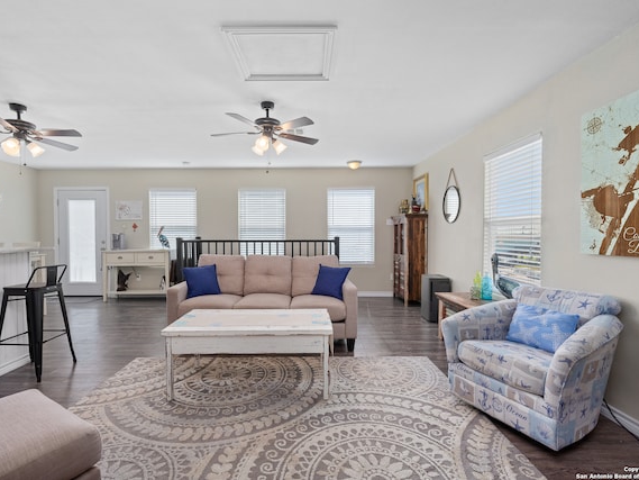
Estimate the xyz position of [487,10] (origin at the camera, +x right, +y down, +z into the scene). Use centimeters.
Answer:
(95, -129, 180)

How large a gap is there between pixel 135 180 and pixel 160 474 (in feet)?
18.8

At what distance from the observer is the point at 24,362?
289cm

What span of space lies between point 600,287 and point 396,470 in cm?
183

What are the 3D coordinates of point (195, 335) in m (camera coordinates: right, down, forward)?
(-0.88, 0.67, 2.21)

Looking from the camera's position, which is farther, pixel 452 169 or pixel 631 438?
pixel 452 169

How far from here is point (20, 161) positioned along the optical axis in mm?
5373

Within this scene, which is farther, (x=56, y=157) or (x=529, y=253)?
(x=56, y=157)

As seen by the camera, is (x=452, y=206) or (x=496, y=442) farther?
(x=452, y=206)

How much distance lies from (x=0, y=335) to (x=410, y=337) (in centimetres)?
385

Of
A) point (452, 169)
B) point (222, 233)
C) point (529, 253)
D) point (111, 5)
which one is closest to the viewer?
point (111, 5)

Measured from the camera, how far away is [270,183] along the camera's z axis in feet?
20.0

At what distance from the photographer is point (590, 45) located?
7.05ft

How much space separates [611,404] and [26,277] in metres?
4.87

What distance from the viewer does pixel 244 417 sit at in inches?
81.3

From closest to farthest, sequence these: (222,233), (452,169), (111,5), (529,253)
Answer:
(111,5)
(529,253)
(452,169)
(222,233)

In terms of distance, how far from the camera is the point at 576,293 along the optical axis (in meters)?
2.19

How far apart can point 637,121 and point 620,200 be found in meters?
0.46

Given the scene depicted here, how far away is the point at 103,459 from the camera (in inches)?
66.0

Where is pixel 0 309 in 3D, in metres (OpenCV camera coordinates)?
(-2.71, 0.59, 2.61)

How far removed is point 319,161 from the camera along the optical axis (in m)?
5.50

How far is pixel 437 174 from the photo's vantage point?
16.2ft

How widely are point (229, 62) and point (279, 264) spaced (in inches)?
91.0
